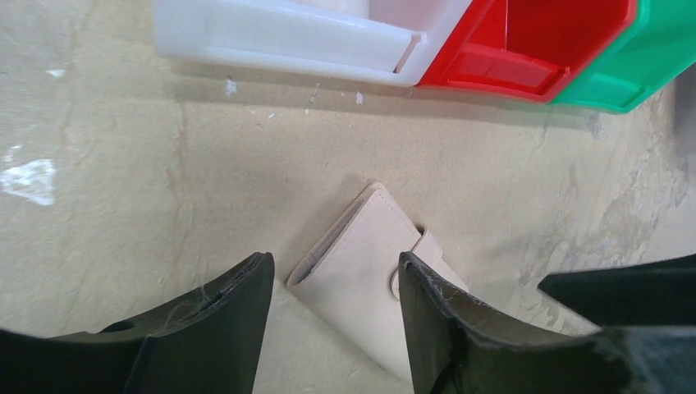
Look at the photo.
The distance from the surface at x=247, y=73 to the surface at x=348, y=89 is 2.2 inches.
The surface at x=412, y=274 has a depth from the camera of 4.7 inches.
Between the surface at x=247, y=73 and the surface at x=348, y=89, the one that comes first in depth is the surface at x=247, y=73.
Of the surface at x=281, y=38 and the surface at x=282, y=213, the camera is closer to the surface at x=281, y=38.
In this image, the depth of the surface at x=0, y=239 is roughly 5.0 inches.
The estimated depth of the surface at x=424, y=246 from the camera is 8.8 inches.
